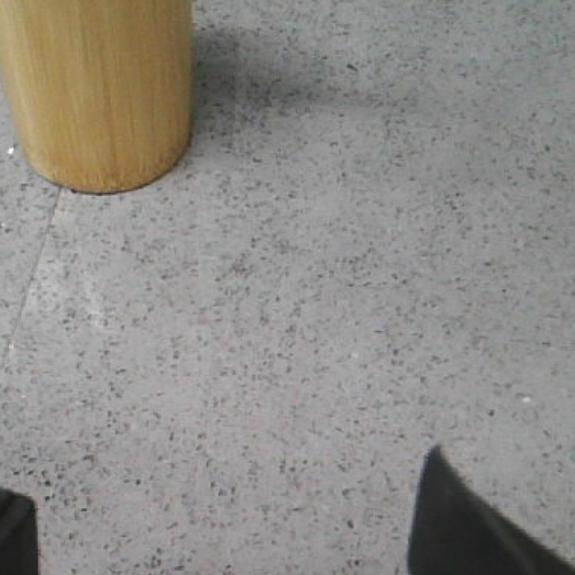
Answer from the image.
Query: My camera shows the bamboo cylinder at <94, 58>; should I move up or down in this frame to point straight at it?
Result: up
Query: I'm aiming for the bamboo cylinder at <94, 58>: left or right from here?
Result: left
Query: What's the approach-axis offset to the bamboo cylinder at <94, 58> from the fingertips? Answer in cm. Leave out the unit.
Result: 19.1
